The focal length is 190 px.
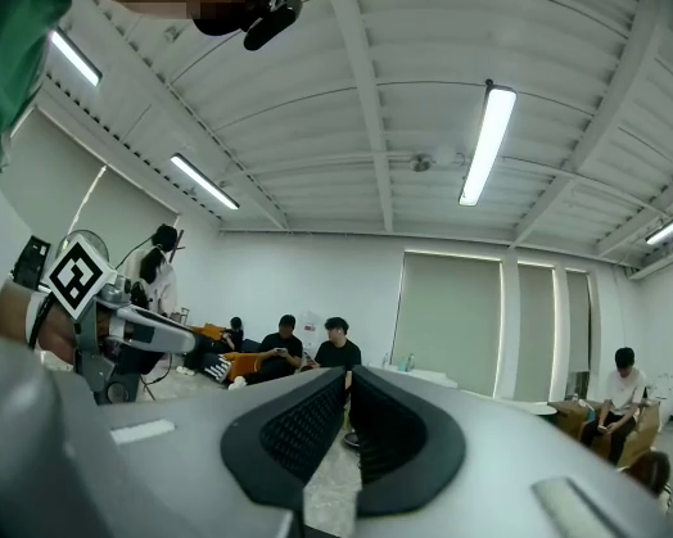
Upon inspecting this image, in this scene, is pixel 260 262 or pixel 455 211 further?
pixel 260 262

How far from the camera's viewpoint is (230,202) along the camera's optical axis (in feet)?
8.277

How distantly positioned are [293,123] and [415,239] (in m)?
2.224

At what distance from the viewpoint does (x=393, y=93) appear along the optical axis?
1.114 m

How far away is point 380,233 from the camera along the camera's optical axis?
2.757 meters

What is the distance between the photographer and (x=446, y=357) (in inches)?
85.86

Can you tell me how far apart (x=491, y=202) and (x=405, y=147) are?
49.46 inches

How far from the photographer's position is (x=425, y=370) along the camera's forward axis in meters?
2.207

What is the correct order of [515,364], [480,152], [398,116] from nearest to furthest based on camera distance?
[480,152] < [398,116] < [515,364]

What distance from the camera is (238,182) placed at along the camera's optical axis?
2.341 meters

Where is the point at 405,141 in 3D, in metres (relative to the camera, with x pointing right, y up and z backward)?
(0.598, 1.137, -1.499)

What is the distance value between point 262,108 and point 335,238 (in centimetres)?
209.8

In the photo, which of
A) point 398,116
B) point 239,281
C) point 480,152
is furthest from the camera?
point 239,281

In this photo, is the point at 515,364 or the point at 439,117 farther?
the point at 515,364

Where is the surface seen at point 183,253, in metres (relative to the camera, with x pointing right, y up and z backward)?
(-3.052, 0.311, -3.354)

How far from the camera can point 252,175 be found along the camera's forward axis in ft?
7.780

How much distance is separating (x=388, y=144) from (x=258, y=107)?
1.228 metres

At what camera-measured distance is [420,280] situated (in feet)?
8.584

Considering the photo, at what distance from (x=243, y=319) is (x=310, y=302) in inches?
50.36

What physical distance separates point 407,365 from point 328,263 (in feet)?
6.060

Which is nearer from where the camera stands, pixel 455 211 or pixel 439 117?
pixel 439 117

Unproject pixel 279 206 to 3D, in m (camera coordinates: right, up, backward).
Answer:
(-0.917, 1.004, -3.000)

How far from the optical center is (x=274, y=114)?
1.475 metres
